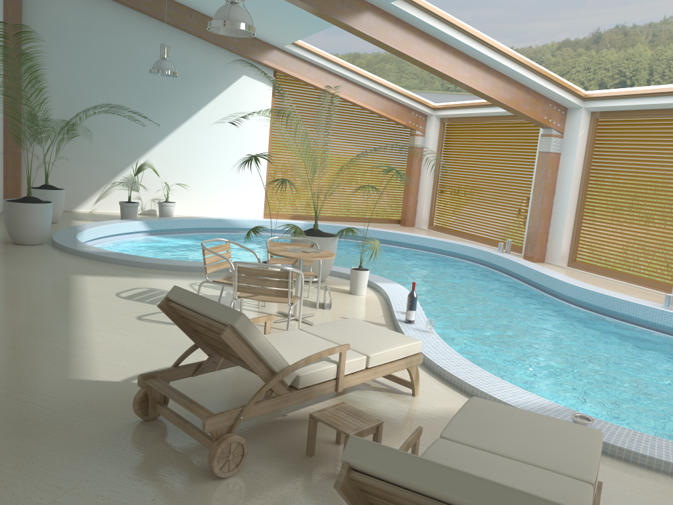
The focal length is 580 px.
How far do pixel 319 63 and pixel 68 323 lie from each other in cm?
1033

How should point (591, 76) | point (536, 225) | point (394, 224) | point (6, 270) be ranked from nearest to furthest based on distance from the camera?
point (6, 270) < point (536, 225) < point (394, 224) < point (591, 76)

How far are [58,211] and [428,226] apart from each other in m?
9.27

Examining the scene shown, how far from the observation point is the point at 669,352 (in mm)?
7092

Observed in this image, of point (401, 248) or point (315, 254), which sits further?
point (401, 248)

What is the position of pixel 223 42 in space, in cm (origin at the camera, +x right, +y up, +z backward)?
(-258, 478, -1326)

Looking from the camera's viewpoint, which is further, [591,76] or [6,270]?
[591,76]

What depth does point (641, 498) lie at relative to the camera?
10.6 ft

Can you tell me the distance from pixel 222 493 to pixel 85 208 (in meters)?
11.5

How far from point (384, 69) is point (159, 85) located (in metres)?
10.0

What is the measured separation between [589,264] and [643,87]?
3.38 meters

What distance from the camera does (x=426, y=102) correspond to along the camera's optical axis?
49.8ft

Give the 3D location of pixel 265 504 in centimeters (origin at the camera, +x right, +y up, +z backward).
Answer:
(-35, -124, -287)

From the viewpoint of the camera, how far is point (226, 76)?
45.1ft

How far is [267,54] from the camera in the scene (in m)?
13.7

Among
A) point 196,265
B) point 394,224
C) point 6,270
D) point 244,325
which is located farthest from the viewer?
point 394,224

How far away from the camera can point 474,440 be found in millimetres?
2802

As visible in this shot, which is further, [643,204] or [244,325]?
[643,204]

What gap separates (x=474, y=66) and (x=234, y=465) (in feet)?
29.3

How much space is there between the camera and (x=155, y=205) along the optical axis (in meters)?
13.6

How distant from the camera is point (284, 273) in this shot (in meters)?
5.17

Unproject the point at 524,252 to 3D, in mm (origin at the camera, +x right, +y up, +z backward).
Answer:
(3845, 7, -11902)

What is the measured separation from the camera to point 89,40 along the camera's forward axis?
12.4m
